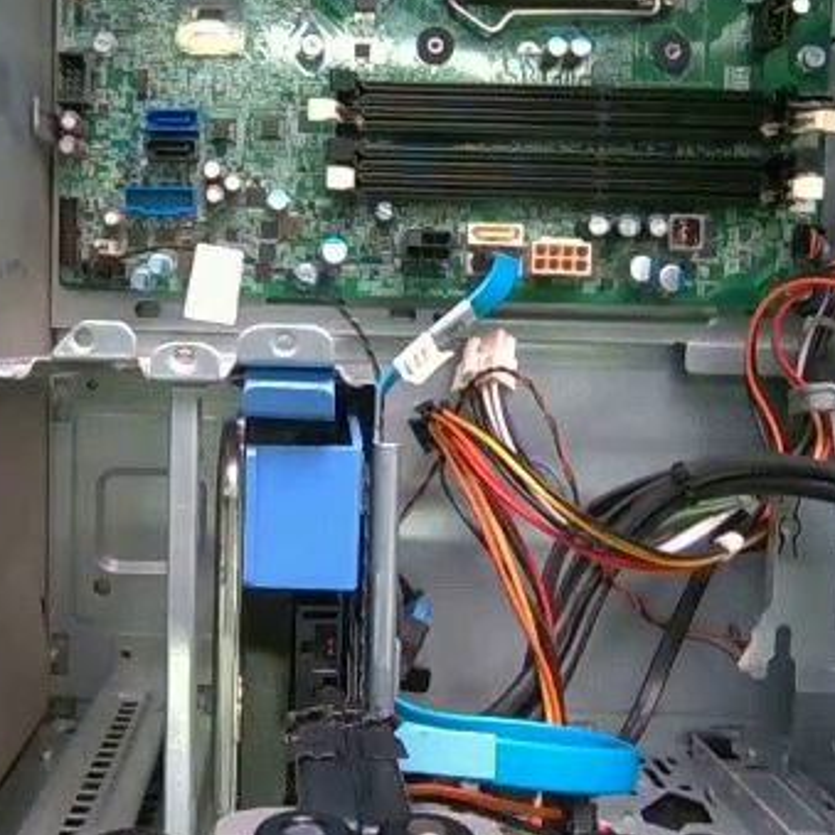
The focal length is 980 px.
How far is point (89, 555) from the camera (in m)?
0.340
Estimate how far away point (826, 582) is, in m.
0.278
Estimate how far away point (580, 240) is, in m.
0.314
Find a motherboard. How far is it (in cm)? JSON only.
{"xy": [392, 33], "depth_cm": 31.5}
